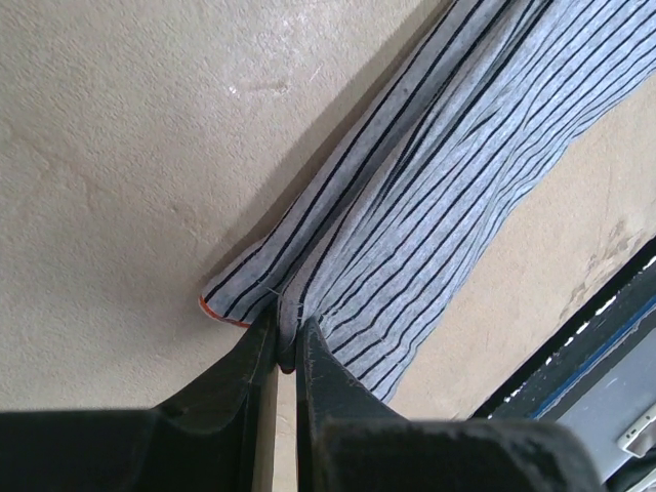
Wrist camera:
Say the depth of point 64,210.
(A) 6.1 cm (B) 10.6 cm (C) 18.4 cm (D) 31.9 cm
(B) 10.6 cm
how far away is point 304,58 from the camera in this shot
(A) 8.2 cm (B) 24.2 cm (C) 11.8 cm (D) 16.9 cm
(C) 11.8 cm
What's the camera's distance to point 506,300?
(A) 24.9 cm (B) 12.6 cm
(A) 24.9 cm
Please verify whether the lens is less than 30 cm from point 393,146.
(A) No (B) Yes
(B) Yes
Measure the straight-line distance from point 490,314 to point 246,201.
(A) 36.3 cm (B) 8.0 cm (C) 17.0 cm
(C) 17.0 cm
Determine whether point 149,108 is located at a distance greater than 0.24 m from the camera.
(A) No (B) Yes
(A) No
